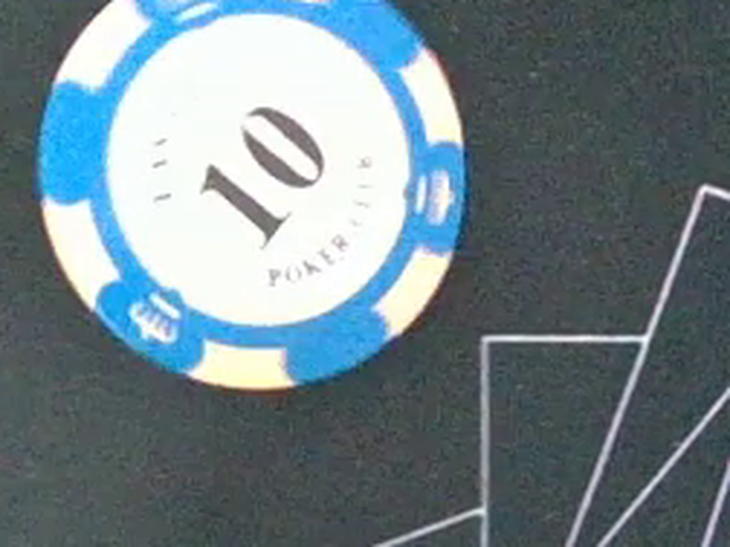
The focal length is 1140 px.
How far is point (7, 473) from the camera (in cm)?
11.5
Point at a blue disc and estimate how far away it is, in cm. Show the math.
Position in the image: (250, 177)
Endpoints: (84, 296), (420, 44)
Size in pixels = √((420 − 84)² + (296 − 44)²) = 420 px
Real size ≈ 3.9 cm
Depth = focal length × real size / size in pixels = 1140 × 3.9 / 420 = 10.6 cm
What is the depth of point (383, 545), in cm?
11.6
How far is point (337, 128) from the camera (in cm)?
10.5
